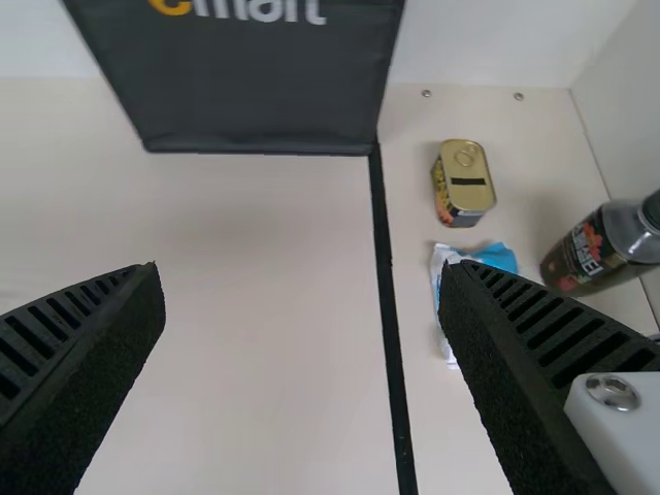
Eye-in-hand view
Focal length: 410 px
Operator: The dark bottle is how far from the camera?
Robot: roughly 36.5 centimetres
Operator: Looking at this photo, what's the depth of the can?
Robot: roughly 47.0 centimetres
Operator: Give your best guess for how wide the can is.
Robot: roughly 6.4 centimetres
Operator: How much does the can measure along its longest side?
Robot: roughly 10.6 centimetres
